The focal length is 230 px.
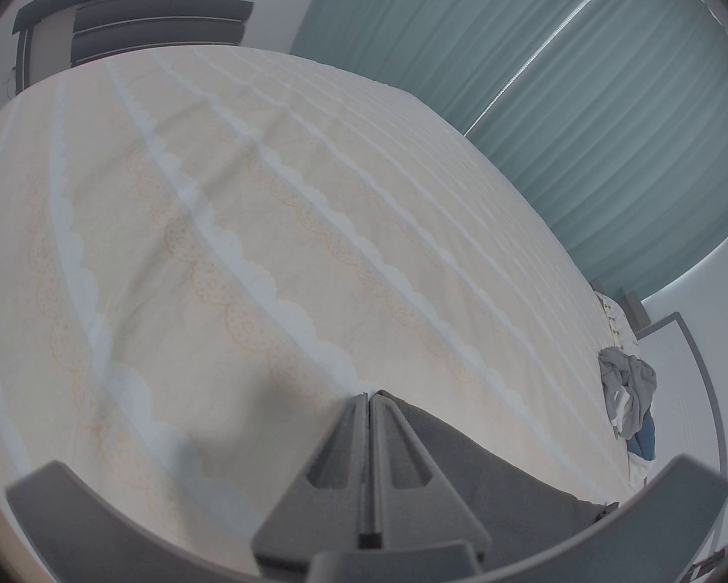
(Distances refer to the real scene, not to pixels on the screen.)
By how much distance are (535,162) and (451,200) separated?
133.7 cm

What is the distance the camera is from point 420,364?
5.32 inches

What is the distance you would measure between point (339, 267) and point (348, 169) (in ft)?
0.396

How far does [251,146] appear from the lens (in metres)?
0.155

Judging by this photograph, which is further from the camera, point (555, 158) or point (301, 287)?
point (555, 158)

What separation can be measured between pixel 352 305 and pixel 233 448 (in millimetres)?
93

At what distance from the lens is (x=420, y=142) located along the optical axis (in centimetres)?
38.4

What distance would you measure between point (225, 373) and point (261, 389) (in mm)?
17

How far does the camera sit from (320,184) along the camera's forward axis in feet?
0.561

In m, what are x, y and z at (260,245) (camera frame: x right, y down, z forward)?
(-0.059, -0.026, 0.121)

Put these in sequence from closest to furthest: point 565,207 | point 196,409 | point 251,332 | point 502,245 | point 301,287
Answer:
point 196,409 < point 251,332 < point 301,287 < point 502,245 < point 565,207

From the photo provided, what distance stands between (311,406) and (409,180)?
26.0 cm

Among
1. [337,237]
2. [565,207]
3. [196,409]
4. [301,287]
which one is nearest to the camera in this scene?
[196,409]

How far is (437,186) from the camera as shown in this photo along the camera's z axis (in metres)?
0.292

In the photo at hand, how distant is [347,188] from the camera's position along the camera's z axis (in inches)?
7.32

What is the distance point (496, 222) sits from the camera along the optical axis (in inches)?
14.04

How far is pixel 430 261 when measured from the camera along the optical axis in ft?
0.630

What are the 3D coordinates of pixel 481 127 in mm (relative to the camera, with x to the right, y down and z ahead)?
(719, -1007, 1093)

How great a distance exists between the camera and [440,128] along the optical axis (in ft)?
2.034

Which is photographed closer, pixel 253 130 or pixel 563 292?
pixel 253 130

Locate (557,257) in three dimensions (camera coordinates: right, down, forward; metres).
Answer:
(0.634, -0.107, 0.592)

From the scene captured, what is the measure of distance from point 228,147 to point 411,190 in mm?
190

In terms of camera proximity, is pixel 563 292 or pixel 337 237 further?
pixel 563 292
